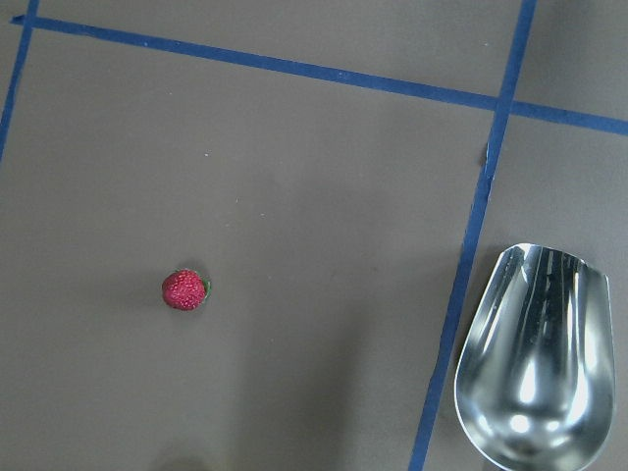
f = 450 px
1. In this image, is the strawberry narrower than 0.018 m?
1) Yes 2) No
2
2. Using depth, how far is the metal scoop located at [535, 387] from the strawberry located at [186, 289]?
1) 0.255 m 2) 0.142 m
1
